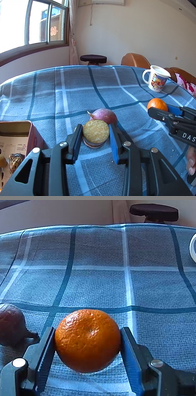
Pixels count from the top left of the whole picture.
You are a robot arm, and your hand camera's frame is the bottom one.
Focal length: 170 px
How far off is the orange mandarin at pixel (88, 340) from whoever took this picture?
It's roughly 9.8 centimeters from the lens.
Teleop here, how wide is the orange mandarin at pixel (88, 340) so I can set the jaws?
Roughly 4.3 centimeters.
